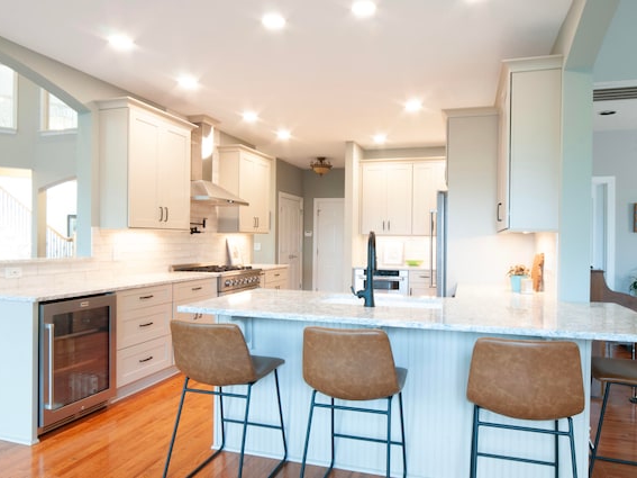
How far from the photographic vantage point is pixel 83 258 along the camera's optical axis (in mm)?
3841

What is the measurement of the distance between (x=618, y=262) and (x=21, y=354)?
19.9 ft

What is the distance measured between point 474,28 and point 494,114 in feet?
5.01

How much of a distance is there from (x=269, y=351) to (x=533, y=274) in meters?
2.27

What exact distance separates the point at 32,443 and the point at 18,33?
2.74m

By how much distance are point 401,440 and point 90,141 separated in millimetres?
3482

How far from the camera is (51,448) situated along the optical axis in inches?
107

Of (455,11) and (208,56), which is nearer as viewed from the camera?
(455,11)

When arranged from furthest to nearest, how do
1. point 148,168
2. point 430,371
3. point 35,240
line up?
point 35,240 → point 148,168 → point 430,371

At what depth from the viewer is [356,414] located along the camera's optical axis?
2428 mm

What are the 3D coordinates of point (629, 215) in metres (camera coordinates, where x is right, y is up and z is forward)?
(3.82, 0.29, 5.26)

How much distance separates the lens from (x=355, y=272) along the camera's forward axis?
6146 millimetres

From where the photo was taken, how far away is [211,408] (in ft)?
10.8

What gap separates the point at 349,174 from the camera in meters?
6.26

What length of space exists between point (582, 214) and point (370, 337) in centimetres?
170

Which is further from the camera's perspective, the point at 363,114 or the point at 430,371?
the point at 363,114

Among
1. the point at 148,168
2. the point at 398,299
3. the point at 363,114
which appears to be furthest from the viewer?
the point at 363,114

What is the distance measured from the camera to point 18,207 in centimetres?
817

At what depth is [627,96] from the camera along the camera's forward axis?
12.6ft

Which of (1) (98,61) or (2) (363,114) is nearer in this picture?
(1) (98,61)

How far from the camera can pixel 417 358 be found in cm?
231

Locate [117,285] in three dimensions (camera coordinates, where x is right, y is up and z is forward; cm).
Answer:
(-155, -36, 346)

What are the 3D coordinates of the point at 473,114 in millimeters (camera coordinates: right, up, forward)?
(1546, 1242, 4319)
